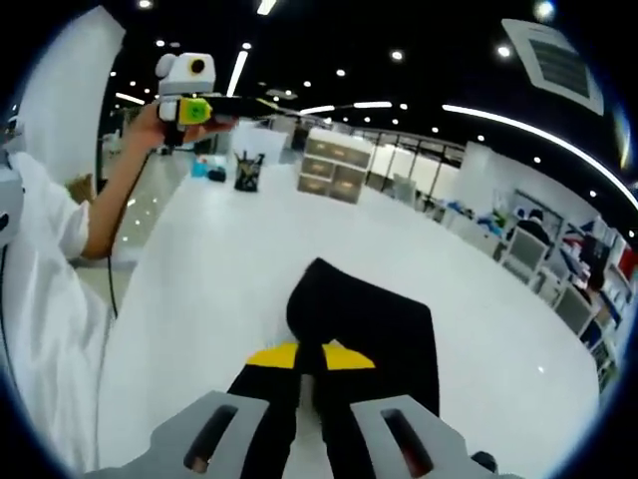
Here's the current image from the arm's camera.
range offset the point at (x=198, y=336) behind the point at (x=172, y=361): 34 millimeters
the point at (x=401, y=222) z distance from camera: 758 millimeters
the point at (x=141, y=190) camera range: 2771 millimeters
camera-to-point at (x=227, y=385) distance: 136 millimeters
distance from camera to the point at (x=231, y=329): 190 millimeters
straight-line distance the point at (x=241, y=101) to the point at (x=141, y=190): 4069 millimeters
lens-to-point at (x=241, y=101) distance: 208 millimeters
